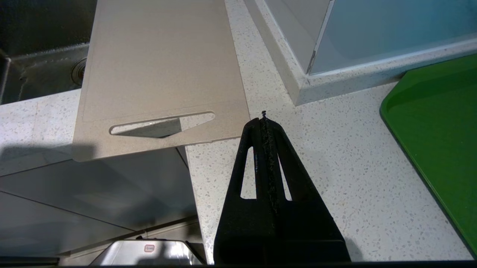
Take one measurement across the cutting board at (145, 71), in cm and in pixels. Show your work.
Actual size ≈ 26.6 cm
Opposite edges: (83, 81), (236, 58)
Size in the image = √((236 - 83)² + (81 - 58)²) = 155 px
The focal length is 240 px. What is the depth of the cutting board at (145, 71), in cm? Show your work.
Depth = focal length · actual size / size in the image = 240 · 26.6 / 155 = 41.2 cm
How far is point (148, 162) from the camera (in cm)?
39.8
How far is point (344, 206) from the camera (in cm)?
27.9
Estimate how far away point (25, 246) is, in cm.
80.7
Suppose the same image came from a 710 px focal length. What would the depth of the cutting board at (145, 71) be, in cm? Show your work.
Depth = focal length · actual size / size in the image = 710 · 26.6 / 155 = 121.8 cm
